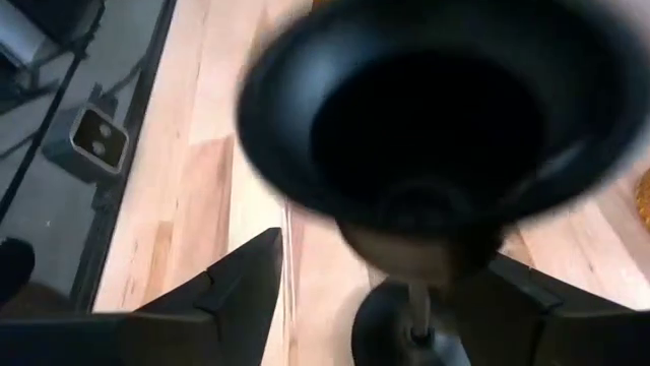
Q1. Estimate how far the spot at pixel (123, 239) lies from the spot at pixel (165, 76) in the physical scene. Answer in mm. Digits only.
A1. 199

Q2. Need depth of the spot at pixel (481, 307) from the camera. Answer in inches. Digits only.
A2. 3

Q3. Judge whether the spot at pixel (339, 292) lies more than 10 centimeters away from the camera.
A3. yes

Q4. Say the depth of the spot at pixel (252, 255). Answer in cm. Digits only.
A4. 8

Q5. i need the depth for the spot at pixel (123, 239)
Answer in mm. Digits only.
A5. 255

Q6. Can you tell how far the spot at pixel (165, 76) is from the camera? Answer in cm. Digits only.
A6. 37

